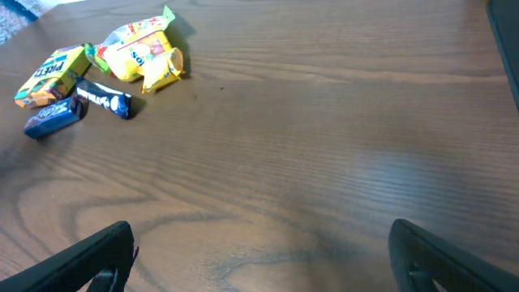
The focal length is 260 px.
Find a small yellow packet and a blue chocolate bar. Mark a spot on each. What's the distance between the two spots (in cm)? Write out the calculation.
Small yellow packet: pixel (163, 71), depth ≈ 36.4 cm
Blue chocolate bar: pixel (62, 113), depth ≈ 37.7 cm
Difference in the image plane ≈ 16.2 cm
Depth difference = 37.7 − 36.4 = 1.3 cm
Total distance = √(difference in the image plane² + depth difference²) = √(16.2² + 1.3²) = 16.3 cm
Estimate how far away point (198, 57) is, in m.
0.411
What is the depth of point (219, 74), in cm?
36.9
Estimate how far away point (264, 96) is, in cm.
31.6
